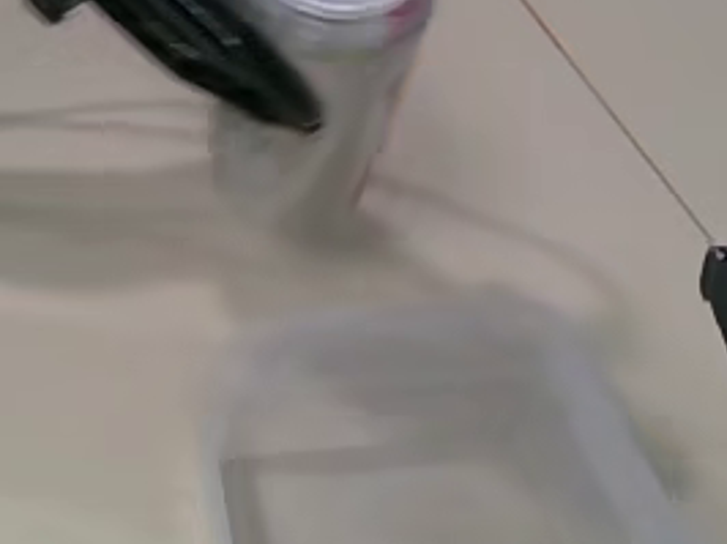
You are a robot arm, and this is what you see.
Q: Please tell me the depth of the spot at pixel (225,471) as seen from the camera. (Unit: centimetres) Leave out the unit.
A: 31.7
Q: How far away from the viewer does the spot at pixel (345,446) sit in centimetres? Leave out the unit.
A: 32.8
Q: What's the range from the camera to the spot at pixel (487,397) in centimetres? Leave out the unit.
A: 35.2
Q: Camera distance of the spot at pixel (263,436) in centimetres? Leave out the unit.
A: 32.9
